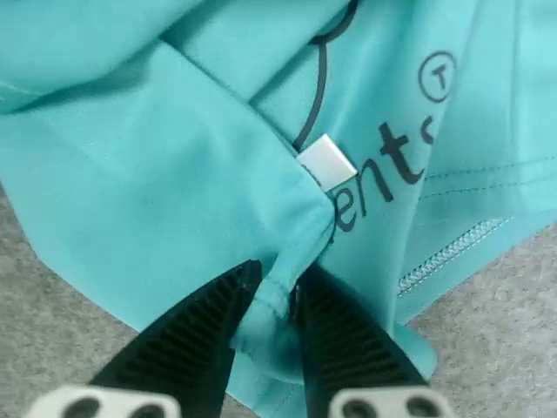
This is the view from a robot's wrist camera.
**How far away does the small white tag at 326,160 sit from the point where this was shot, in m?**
0.121 m

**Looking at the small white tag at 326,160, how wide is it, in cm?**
1.5 cm

